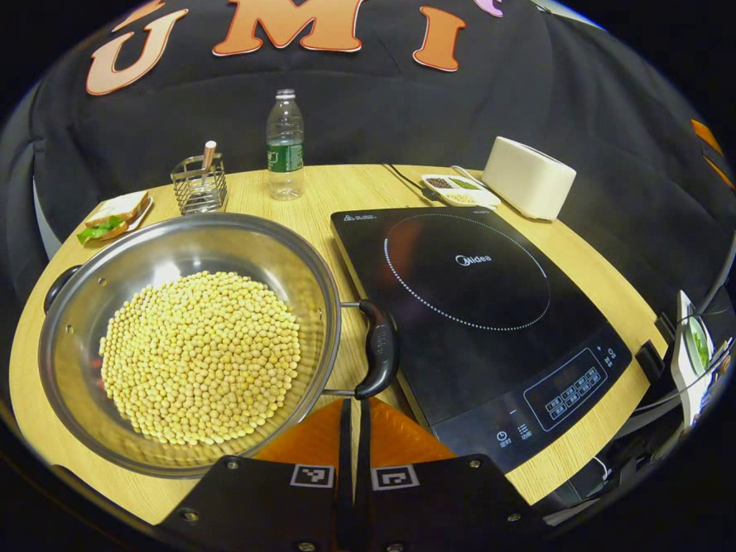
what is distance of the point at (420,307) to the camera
8.5 inches
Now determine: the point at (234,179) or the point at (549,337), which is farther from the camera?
the point at (234,179)
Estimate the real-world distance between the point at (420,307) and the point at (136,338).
10.8 inches
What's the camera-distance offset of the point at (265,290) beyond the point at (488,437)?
4.7 inches
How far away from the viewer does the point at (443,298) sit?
9.0 inches
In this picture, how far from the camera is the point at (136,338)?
7.0 inches
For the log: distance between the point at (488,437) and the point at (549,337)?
5.0 inches
